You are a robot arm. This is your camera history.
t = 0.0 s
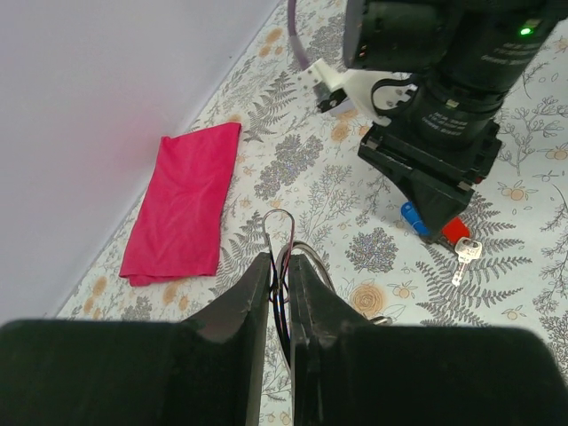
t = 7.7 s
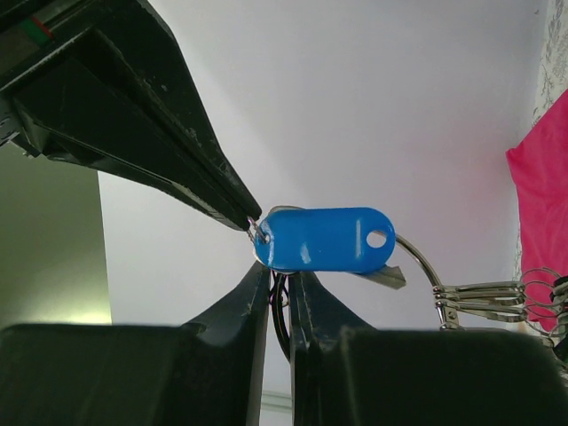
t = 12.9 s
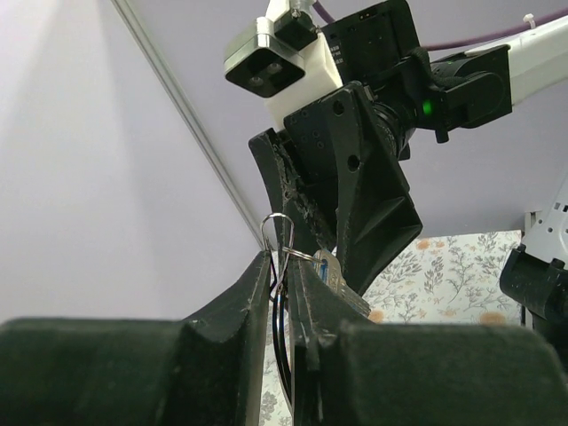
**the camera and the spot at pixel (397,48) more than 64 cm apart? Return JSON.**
{"estimate": false}

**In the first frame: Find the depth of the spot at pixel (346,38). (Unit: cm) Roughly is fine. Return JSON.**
{"estimate_cm": 22}

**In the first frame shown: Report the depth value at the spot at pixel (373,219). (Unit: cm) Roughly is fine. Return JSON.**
{"estimate_cm": 43}

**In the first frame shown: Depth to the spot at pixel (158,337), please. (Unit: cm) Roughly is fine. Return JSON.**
{"estimate_cm": 3}

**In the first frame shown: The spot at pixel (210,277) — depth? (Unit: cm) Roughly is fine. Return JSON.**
{"estimate_cm": 53}

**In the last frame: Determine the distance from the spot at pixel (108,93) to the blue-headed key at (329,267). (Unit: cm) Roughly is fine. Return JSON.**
{"estimate_cm": 85}

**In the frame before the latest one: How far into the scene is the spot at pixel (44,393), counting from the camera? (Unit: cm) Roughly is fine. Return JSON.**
{"estimate_cm": 3}

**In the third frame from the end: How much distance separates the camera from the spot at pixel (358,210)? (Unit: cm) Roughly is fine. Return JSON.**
{"estimate_cm": 44}

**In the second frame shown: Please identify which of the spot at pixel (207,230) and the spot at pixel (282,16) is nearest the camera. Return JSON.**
{"estimate": "spot at pixel (282,16)"}

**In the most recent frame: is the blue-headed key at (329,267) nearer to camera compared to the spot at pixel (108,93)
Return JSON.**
{"estimate": true}

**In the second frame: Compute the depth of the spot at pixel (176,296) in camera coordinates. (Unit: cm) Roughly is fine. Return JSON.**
{"estimate_cm": 85}

